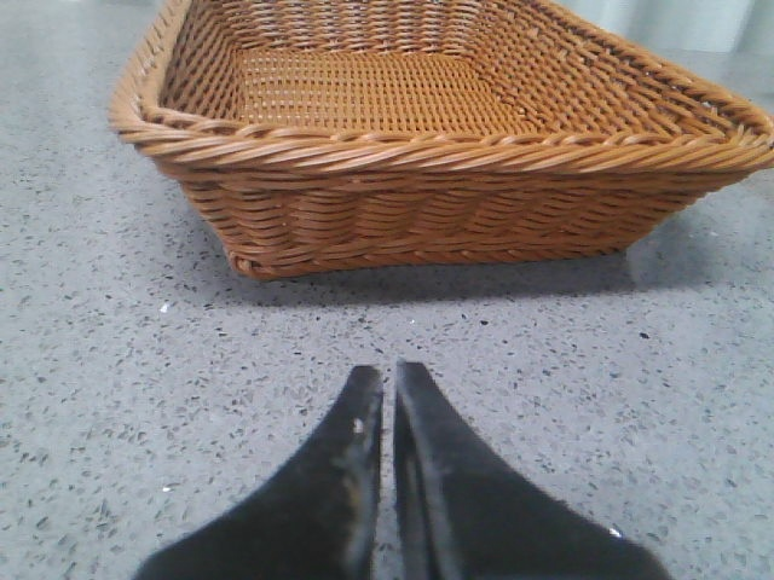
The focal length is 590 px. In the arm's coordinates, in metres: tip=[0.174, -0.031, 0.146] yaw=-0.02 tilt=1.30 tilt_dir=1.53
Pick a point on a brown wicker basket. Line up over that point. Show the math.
Brown wicker basket: pixel (435, 157)
Where the gripper would land: (361, 549)
Offset right in the image ≈ 0.013 m
Offset up in the image ≈ 0.090 m
Image right, in the arm's axes = (cos(yaw), sin(yaw)) = (cos(-0.02), sin(-0.02)) = (1.000, -0.020)
Image up, in the arm's axes = (-sin(yaw), cos(yaw)) = (0.020, 1.000)
Move = offset right × image right + offset up × image up = 0.013 × (1.000, -0.020) + 0.090 × (0.020, 1.000) = (0.015, 0.090) m
Target = tip + move = (0.174, -0.031) + (0.015, 0.090) = (0.189, 0.059) m
Length of the move = √(0.015² + 0.090²) = 0.091 m
Lined up to begin with (within 0.02 m)? 0.091 ≥ 0.02, so no
